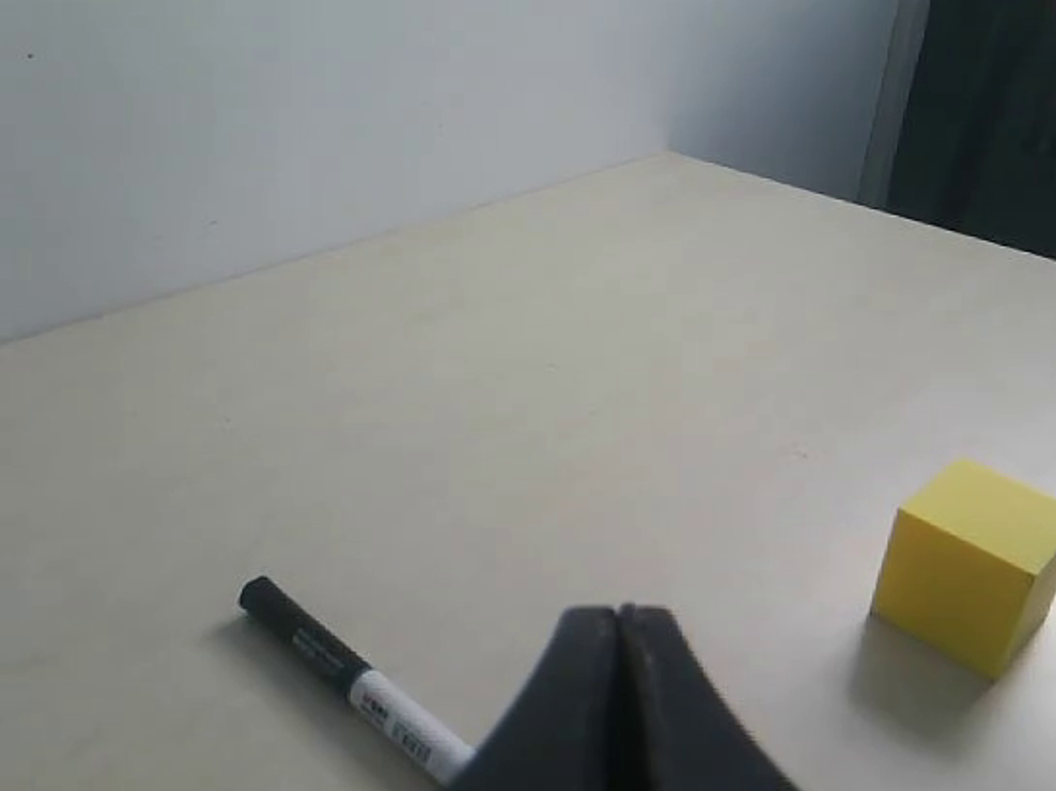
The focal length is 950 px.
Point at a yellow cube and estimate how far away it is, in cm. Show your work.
Location: (973, 563)
Edge pixels: (935, 647), (1009, 479)
Span in the image = √((1009 - 935)² + (647 - 479)²) = 184 px
Actual span ≈ 8.0 cm
Depth = focal length × actual span / span in the image = 950 × 8.0 / 184 = 41.3 cm
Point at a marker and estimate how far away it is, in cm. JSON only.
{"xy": [351, 671], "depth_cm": 37.0}
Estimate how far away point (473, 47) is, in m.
0.801
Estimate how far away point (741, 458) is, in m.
0.539
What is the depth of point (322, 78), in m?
0.703
